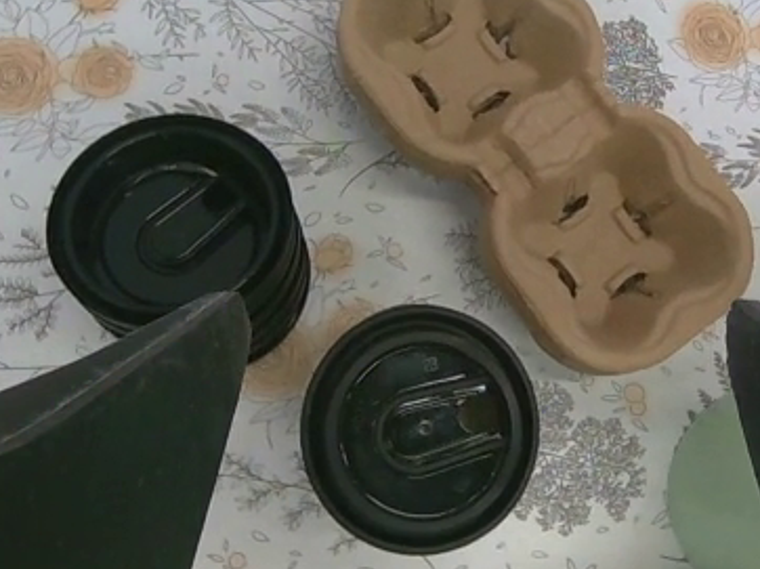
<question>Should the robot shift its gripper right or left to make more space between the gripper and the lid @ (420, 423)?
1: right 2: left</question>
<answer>1: right</answer>
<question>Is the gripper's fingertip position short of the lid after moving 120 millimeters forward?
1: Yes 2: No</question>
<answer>2: No</answer>
